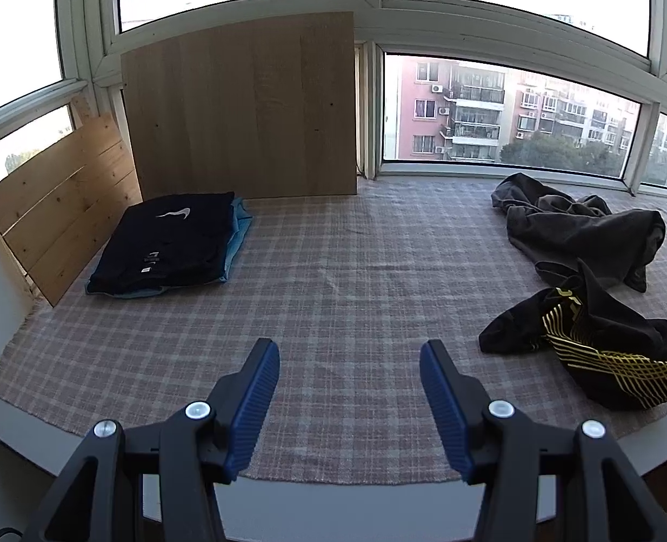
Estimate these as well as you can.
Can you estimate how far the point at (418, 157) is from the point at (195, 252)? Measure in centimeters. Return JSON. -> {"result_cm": 60.2}
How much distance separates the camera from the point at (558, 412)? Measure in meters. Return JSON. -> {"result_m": 0.313}
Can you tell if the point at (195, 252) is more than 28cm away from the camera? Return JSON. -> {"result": true}
